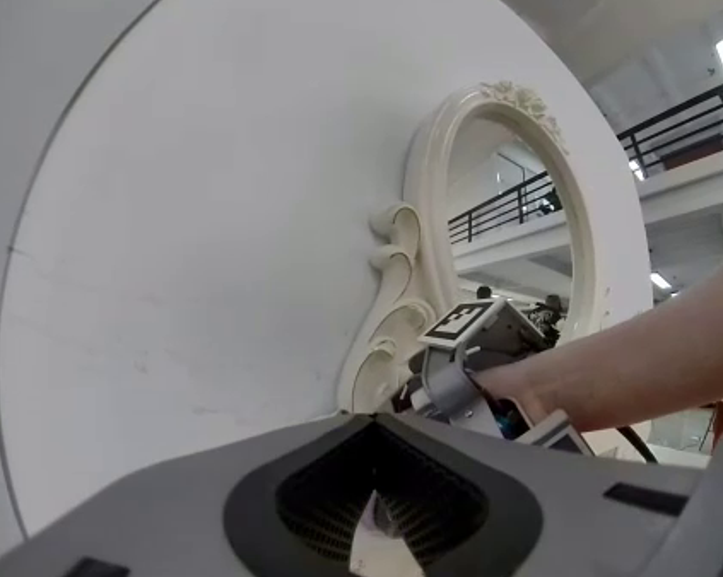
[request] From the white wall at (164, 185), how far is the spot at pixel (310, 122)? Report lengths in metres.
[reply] 0.224 m
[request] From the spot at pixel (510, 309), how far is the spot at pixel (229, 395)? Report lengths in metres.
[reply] 0.315 m
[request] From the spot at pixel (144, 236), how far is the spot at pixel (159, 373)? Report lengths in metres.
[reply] 0.168 m
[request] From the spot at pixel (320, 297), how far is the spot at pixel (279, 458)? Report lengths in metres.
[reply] 0.267 m
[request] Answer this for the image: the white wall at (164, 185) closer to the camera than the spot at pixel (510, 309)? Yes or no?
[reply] no
